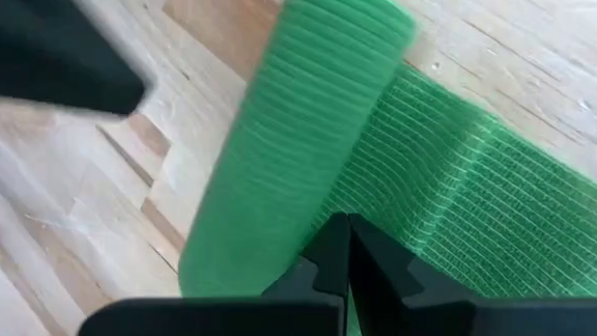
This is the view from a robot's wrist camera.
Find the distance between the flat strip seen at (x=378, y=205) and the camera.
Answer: About 9.7 cm.
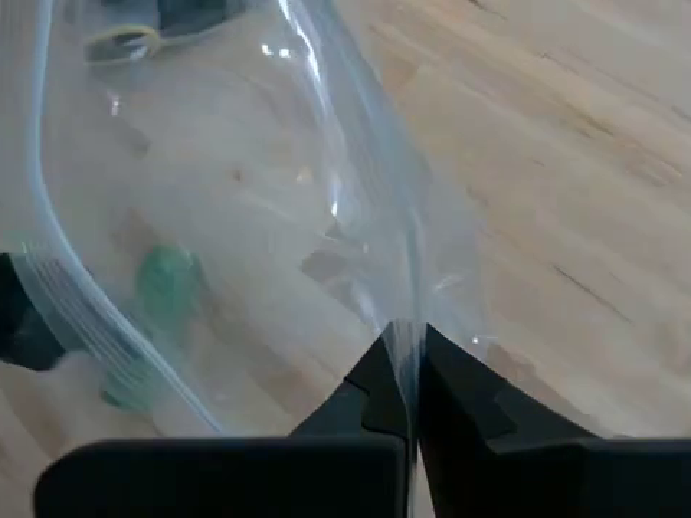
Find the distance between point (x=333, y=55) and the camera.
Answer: About 36.0 cm.
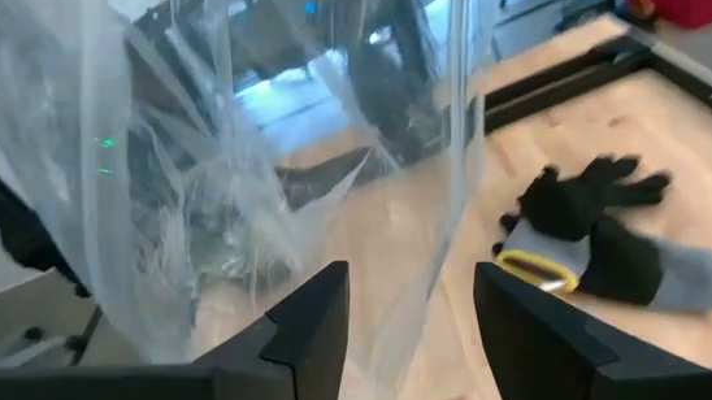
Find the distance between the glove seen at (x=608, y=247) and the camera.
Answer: About 37.1 cm.
